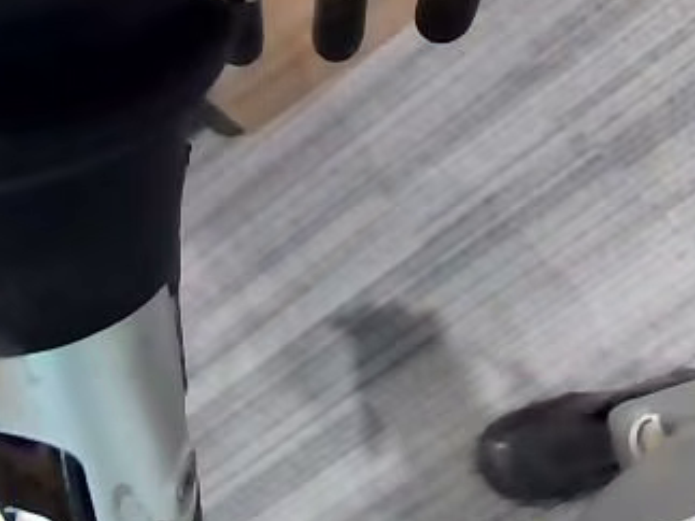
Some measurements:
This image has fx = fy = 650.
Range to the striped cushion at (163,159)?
This image doesn't seem to have a striped cushion in it.

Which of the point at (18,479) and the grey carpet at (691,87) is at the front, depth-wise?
That's the point at (18,479).

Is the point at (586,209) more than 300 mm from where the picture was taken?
yep

